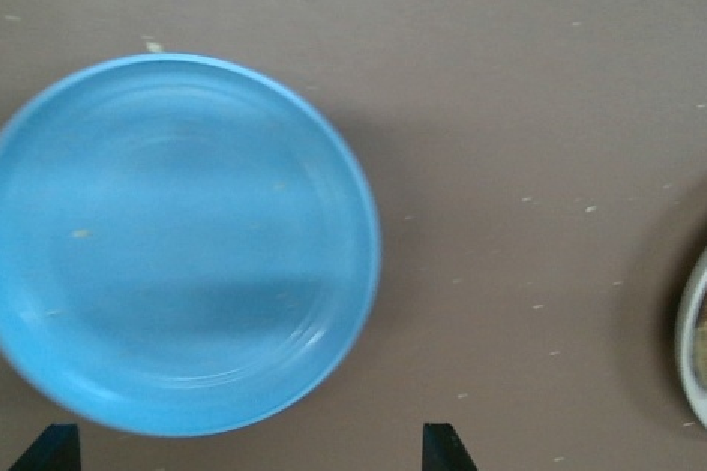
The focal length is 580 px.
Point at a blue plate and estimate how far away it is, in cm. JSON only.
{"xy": [171, 245], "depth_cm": 30.3}
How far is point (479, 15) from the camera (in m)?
0.294
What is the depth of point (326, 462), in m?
0.357
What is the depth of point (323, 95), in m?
0.296
